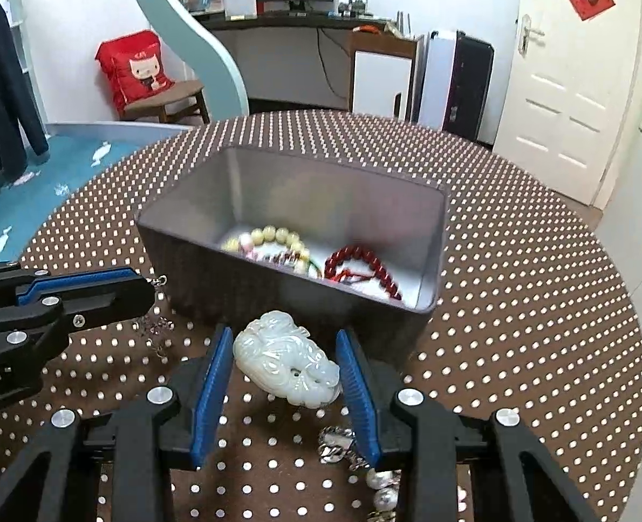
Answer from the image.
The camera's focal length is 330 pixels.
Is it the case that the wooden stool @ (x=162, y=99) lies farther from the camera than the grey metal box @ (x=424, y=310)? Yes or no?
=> Yes
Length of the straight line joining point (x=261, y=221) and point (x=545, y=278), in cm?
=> 23.1 cm
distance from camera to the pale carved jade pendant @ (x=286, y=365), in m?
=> 0.115 m
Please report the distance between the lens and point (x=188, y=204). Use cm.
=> 18.5 cm
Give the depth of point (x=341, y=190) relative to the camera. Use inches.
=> 8.0 in
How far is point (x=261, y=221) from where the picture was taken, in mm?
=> 243 mm
